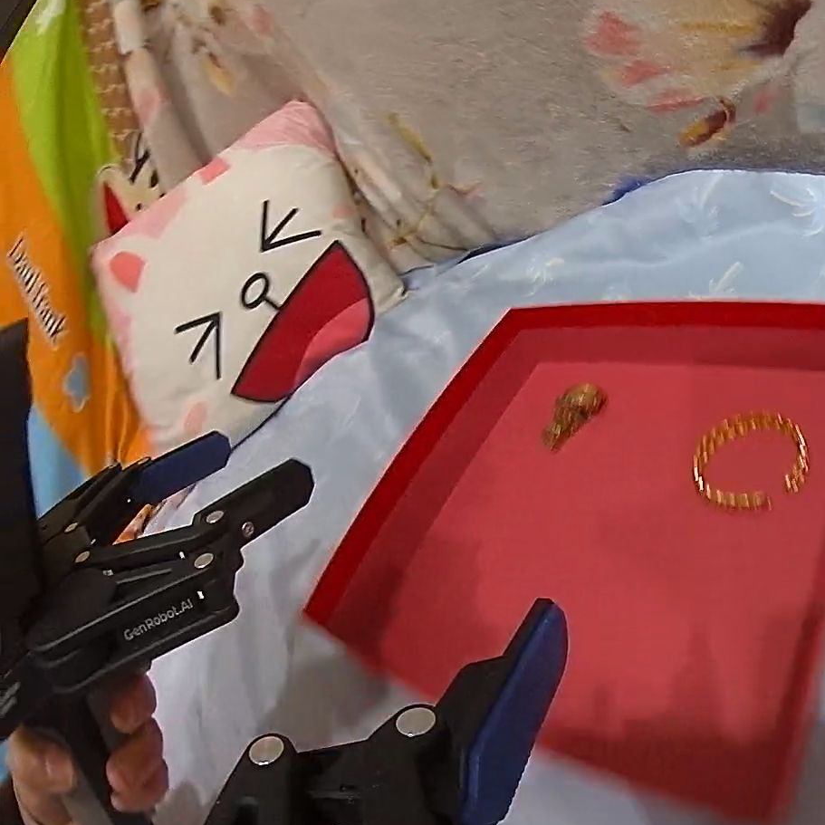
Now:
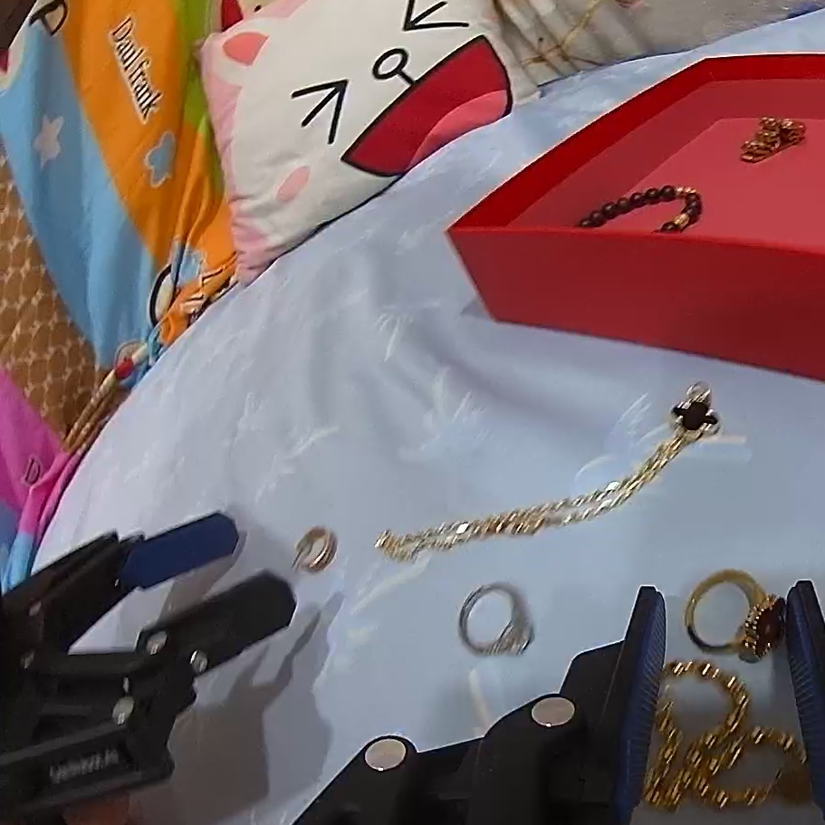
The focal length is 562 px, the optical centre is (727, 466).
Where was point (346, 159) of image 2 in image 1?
[235, 392]
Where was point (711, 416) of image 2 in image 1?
hidden
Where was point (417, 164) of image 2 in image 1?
[299, 387]
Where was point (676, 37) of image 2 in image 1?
[513, 225]
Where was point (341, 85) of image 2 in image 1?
[216, 318]
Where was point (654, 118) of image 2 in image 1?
[462, 409]
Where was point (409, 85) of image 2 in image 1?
[276, 312]
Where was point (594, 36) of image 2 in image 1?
[442, 224]
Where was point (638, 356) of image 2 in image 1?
hidden
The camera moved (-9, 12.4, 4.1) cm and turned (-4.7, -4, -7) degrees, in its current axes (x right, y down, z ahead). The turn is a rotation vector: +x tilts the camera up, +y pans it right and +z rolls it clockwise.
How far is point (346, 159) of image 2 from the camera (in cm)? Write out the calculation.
In image 1: (235, 392)
Lens distortion: too large to triangulate
Estimated depth ~ 37.9 cm
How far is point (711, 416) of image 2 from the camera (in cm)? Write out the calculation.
In image 1: hidden, so can't triangulate
Estimated depth ~ 16.6 cm
